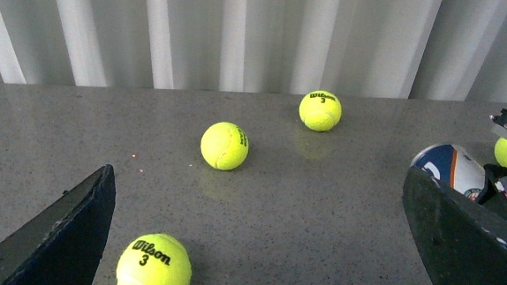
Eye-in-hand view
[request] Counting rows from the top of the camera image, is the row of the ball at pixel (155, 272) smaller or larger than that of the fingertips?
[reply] larger
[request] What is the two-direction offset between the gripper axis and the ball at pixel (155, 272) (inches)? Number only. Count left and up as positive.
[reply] [+2.7, -8.2]
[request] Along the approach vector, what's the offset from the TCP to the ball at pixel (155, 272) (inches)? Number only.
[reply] 4.5
